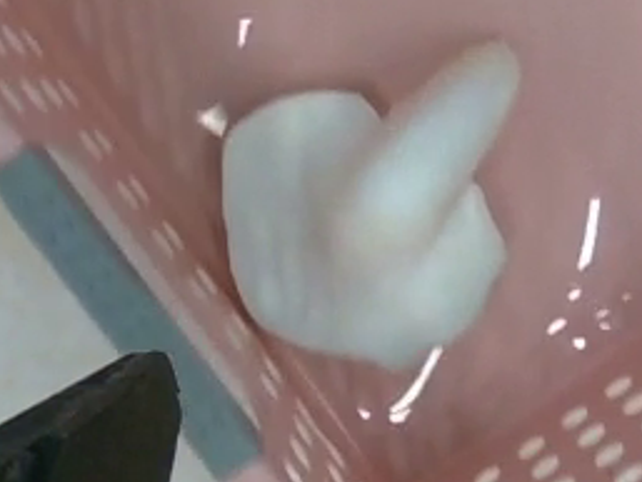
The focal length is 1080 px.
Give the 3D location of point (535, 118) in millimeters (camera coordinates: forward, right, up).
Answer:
(307, 63, 35)

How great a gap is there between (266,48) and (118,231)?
81 mm

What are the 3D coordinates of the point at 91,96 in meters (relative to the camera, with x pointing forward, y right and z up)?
(0.303, -0.061, 0.039)

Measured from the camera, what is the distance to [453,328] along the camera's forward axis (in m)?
0.296

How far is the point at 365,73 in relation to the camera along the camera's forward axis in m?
0.306

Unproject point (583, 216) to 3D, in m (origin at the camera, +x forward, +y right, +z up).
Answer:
(0.311, 0.078, 0.007)

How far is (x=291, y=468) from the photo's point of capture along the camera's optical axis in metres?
0.247

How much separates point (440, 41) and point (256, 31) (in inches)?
2.02

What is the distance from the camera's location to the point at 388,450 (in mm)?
316

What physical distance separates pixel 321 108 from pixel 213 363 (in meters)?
0.083

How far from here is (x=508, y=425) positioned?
316 mm

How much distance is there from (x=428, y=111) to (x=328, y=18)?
5.3 cm

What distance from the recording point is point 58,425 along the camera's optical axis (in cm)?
11.9

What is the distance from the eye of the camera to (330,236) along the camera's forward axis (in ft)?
0.951

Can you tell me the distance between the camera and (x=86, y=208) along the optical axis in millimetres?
234

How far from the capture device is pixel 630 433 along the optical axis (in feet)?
0.874
